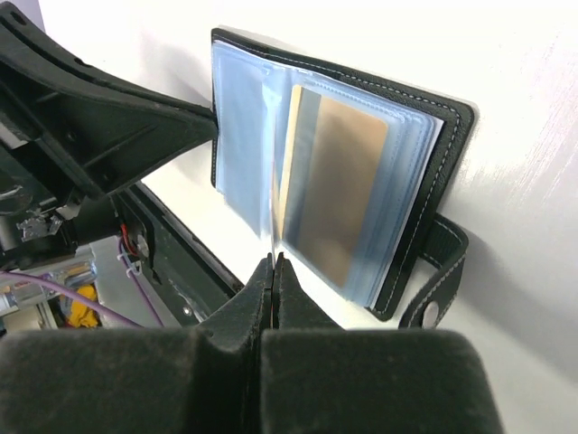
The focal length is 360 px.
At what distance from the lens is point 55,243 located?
0.399 m

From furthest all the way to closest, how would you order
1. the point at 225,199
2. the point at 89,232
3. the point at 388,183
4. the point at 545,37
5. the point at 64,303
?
the point at 64,303 > the point at 89,232 > the point at 225,199 > the point at 388,183 > the point at 545,37

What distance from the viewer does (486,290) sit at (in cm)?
13.1

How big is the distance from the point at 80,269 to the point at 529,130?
885 millimetres

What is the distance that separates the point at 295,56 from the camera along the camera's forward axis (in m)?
0.162

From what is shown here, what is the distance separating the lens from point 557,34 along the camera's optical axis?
95mm

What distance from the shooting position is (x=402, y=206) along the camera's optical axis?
0.141 metres

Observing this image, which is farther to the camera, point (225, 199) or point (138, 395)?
point (225, 199)

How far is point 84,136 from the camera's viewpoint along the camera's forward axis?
201 millimetres

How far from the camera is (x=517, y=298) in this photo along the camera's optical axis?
0.404 ft

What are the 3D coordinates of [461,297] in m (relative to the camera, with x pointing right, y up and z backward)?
(0.067, -0.031, -0.139)

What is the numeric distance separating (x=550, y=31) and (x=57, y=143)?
8.56 inches

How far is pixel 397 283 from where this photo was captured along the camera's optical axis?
0.518 ft

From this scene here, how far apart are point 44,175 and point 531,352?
24.7 centimetres

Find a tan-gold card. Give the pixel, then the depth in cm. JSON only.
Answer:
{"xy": [339, 181], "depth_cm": 15.9}

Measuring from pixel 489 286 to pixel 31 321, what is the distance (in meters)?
2.805

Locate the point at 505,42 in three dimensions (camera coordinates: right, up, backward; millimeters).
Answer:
(63, 52, -104)

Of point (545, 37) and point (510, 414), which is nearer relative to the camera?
point (545, 37)

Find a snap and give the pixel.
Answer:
(431, 315)
